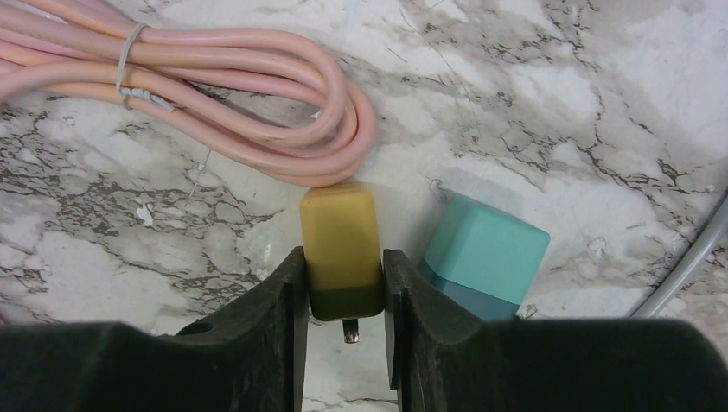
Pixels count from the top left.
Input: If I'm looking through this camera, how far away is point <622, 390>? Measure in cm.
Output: About 3.0 centimeters
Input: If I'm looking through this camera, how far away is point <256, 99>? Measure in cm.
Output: About 14.9 centimeters
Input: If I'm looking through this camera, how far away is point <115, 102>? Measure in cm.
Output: About 14.0 centimeters
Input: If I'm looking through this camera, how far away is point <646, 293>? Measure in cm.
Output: About 18.7 centimeters
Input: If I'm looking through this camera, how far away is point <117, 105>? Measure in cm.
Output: About 14.9 centimeters
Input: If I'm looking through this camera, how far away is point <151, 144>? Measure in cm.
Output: About 15.4 centimeters
